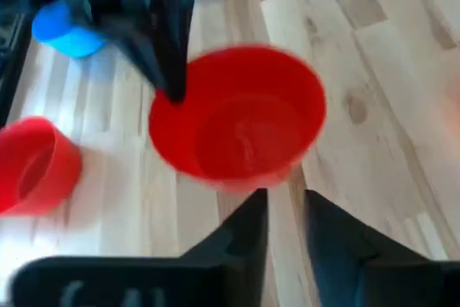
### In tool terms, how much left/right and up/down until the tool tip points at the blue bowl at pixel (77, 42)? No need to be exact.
29 cm to the left; 8 cm up

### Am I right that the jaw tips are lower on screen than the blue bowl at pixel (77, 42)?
yes

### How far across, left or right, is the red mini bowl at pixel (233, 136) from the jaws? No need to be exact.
4 cm to the left

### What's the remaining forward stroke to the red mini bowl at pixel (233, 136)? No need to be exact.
11 cm

